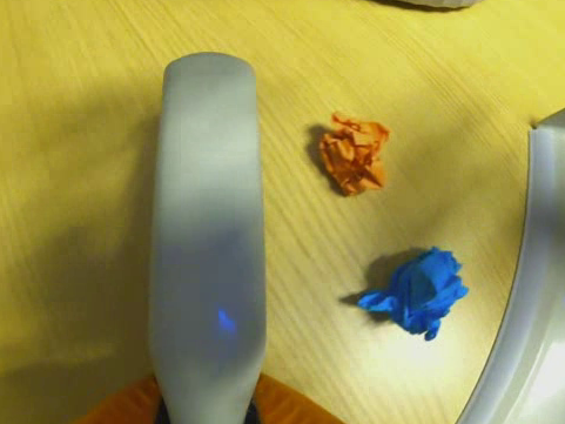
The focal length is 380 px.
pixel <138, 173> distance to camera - 16.0 centimetres.
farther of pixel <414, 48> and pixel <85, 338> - Pixel <414, 48>.
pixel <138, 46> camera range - 17.9 centimetres.
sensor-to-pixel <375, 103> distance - 18.0 centimetres.
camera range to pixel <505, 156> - 18.0 centimetres.
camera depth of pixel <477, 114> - 18.4 centimetres.
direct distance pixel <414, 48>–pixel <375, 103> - 5.7 centimetres.
